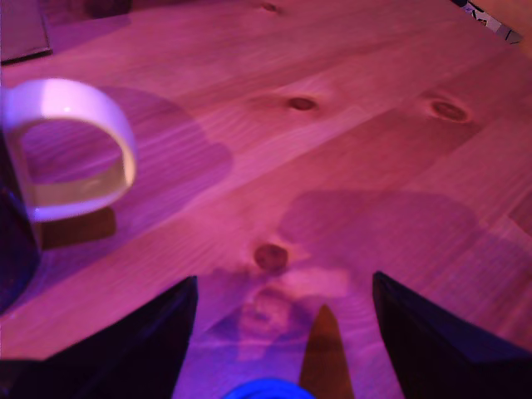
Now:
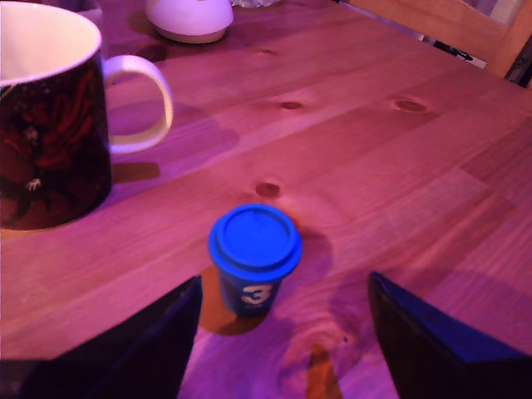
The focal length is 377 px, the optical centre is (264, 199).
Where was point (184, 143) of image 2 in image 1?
[153, 169]
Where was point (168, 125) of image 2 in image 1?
[128, 181]
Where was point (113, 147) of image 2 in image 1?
[37, 211]
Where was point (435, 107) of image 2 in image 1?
[478, 114]
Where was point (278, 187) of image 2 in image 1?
[285, 252]
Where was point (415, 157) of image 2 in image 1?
[457, 197]
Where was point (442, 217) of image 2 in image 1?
[492, 301]
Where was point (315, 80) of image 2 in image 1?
[333, 61]
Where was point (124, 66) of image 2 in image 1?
[45, 112]
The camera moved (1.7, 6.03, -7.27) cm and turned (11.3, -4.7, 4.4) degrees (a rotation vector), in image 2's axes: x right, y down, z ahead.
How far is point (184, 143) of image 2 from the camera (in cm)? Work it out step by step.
Same point in image 1: (153, 169)
Lens distortion: small
Without the rotation = (153, 169) rotated by (-11.3, 4.7, -4.4) degrees = (186, 251)
Parallax in y = 251 - 143 = 108 px
Pixels from centre = 251 - 199 = 52 px
Depth = (focal length × move down - pixels from centre × move ahead) / parallax = (377 × 6.03 - 52 × (-7.27)) / 108 = (2273.31 - (-378.04)) / 108 = 2651.35 / 108 = 24.5 cm
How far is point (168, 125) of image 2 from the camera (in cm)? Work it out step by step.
Same point in image 1: (128, 181)
Lens distortion: small
Without the rotation = (128, 181) rotated by (-11.3, 4.7, -4.4) degrees = (162, 265)
Parallax in y = 265 - 125 = 140 px
Pixels from centre = 265 - 199 = 66 px
Depth = (focal length × move down - pixels from centre × move ahead) / parallax = (377 × 6.03 - 66 × (-7.27)) / 140 = (2273.31 - (-479.82)) / 140 = 2753.13 / 140 = 19.7 cm
